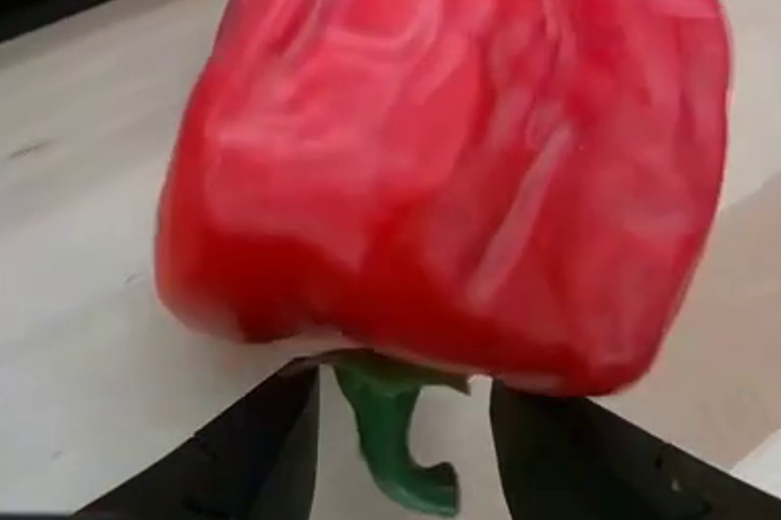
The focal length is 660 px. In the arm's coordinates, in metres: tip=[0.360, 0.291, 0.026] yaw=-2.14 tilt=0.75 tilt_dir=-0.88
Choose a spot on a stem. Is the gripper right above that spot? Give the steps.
Stem: pixel (391, 488)
Spot straight below the gripper: (408, 396)
Error right in the picture: about 0.003 m
Error up in the picture: about -0.014 m
Picture right, in the arm's axes = (cos(yaw), sin(yaw)) = (cos(-2.14), sin(-2.14)) = (-0.539, -0.842)
Picture up, in the arm's axes = (-sin(yaw), cos(yaw)) = (0.842, -0.539)
Move = error right * picture right + error up * picture up = 0.003 * (-0.539, -0.842) + (-0.014) * (0.842, -0.539) = (-0.013, 0.005) m
Goal = tip + move = (0.360, 0.291) + (-0.013, 0.005) = (0.347, 0.296) m
Length of the move = sqrt((-0.013)^2 + 0.005^2) = 0.014 m
Lined up (within 0.02 m)? 0.014 < 0.02, so yes
